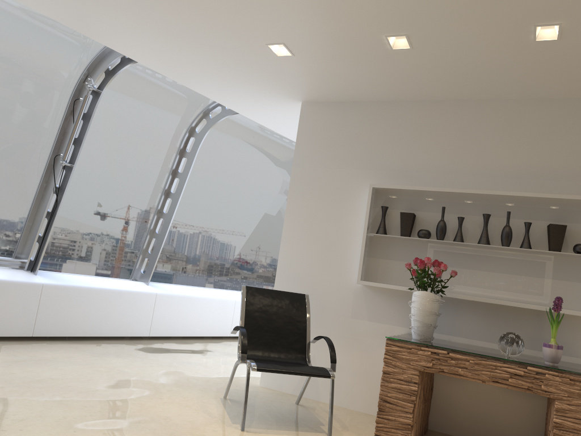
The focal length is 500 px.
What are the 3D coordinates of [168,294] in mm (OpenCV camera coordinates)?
(-1663, 1046, 6845)

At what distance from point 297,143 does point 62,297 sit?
3156mm

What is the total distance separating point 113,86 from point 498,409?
16.8ft

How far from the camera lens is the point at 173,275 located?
7.52 m

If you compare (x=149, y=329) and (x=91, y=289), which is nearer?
(x=91, y=289)

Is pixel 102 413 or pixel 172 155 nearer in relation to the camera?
pixel 102 413

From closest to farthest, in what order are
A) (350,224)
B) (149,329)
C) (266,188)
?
(350,224)
(149,329)
(266,188)

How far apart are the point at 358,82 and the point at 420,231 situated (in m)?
1.45

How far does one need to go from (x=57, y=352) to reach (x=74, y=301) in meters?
0.82

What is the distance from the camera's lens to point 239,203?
802cm

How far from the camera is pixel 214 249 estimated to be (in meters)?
7.96

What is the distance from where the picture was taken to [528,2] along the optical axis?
9.87ft

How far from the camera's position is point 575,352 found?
3.90 metres

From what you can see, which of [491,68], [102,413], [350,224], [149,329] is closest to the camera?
[102,413]

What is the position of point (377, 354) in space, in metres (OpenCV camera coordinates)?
(0.78, 1.22, 4.50)

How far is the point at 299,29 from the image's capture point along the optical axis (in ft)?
12.3

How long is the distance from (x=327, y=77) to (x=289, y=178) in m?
4.20

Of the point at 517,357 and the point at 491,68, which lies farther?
the point at 491,68

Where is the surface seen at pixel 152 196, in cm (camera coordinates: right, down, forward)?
(-187, -29, 679)

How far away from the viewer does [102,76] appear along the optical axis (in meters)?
5.63

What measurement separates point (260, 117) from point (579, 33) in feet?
11.5

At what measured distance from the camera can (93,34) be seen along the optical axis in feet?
14.3

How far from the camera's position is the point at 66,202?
595 centimetres
